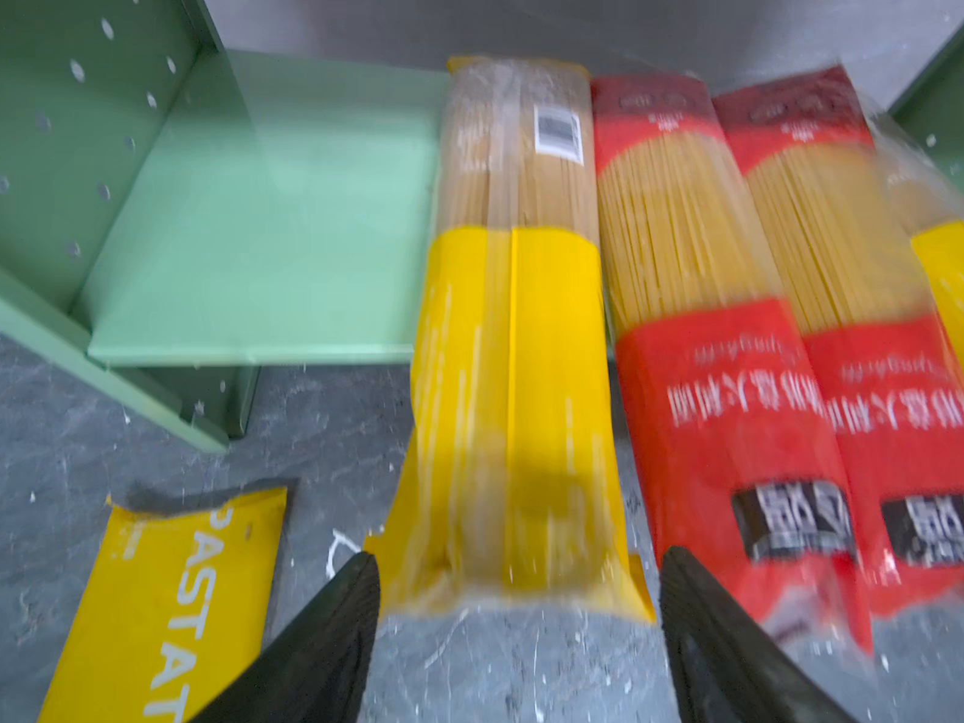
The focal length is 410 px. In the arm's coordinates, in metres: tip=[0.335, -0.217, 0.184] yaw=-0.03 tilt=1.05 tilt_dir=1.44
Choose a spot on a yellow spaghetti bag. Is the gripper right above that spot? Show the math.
Yellow spaghetti bag: at (503, 528)
Going straight down, the gripper lands at: (511, 587)
Offset right in the image ≈ -0.002 m
Offset up in the image ≈ 0.014 m
Image right, in the arm's axes = (cos(yaw), sin(yaw)) = (cos(-0.03), sin(-0.03)) = (1.000, -0.030)
Image up, in the arm's axes = (-sin(yaw), cos(yaw)) = (0.030, 1.000)
Move = offset right * image right + offset up * image up = -0.002 * (1.000, -0.030) + 0.014 * (0.030, 1.000) = (-0.002, 0.014) m
New position = tip + move = (0.335, -0.217) + (-0.002, 0.014) = (0.333, -0.203) m
Distance to move = sqrt((-0.002)^2 + 0.014^2) = 0.014 m
Lined up (within 0.02 m)? 0.014 < 0.02, so yes
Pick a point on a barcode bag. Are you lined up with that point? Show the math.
Barcode bag: at (945, 525)
Going straight down, the gripper lands at: (511, 587)
Offset right in the image ≈ 0.142 m
Offset up in the image ≈ 0.017 m
Image right, in the arm's axes = (cos(yaw), sin(yaw)) = (cos(-0.03), sin(-0.03)) = (1.000, -0.030)
Image up, in the arm's axes = (-sin(yaw), cos(yaw)) = (0.030, 1.000)
Move = offset right * image right + offset up * image up = 0.142 * (1.000, -0.030) + 0.017 * (0.030, 1.000) = (0.143, 0.013) m
New position = tip + move = (0.335, -0.217) + (0.143, 0.013) = (0.478, -0.204) m
Distance to move = sqrt(0.143^2 + 0.013^2) = 0.144 m
Lined up (within 0.02 m)? 0.144 >= 0.02, so no
